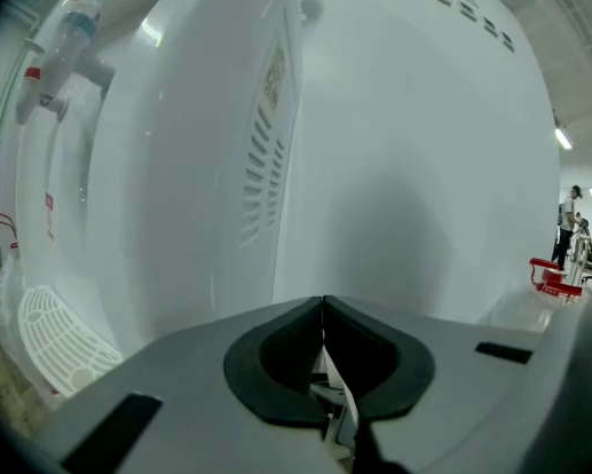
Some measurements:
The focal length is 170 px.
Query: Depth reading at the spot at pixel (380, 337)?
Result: approximately 63 millimeters
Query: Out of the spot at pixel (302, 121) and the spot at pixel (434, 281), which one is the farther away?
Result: the spot at pixel (434, 281)
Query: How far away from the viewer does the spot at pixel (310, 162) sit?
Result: approximately 290 millimeters
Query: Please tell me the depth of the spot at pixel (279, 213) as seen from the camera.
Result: approximately 299 millimeters
